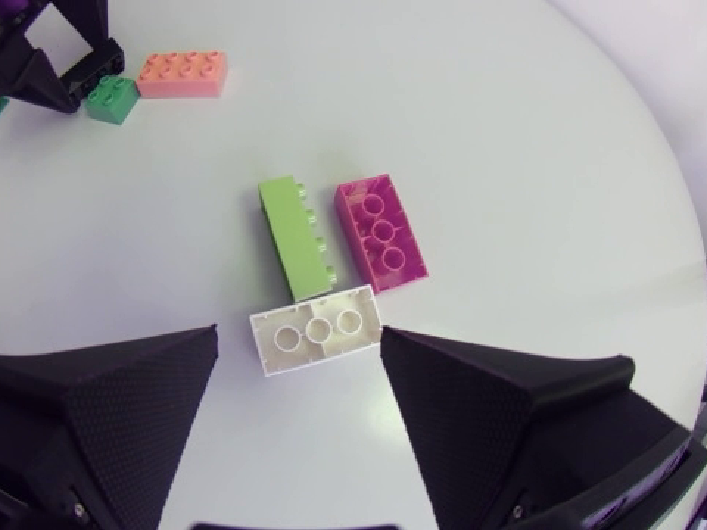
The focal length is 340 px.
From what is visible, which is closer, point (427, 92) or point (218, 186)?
point (218, 186)

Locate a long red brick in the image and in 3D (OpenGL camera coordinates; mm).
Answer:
(380, 233), at (15, 18, -187)

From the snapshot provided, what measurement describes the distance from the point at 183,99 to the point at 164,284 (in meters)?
0.136

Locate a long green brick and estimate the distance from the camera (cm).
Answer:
(296, 234), 16.1 cm

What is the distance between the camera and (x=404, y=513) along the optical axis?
16.9cm

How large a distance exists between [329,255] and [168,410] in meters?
0.131

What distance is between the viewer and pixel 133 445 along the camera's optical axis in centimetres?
5.8

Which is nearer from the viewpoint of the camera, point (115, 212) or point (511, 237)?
point (115, 212)

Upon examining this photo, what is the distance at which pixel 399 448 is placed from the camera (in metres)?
0.178

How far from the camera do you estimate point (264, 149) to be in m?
0.200

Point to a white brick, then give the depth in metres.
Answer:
(318, 331), 0.164 metres

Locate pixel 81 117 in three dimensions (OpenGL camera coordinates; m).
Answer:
(-0.207, 0.115, -0.178)

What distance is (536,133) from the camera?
0.845 feet

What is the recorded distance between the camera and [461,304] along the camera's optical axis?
0.671 feet

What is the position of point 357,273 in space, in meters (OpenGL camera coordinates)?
(0.002, -0.005, -0.195)

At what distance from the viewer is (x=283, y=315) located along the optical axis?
0.164 meters

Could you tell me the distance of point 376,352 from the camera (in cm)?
18.7

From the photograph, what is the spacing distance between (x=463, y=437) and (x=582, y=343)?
220 mm

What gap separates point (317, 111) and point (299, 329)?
148 mm
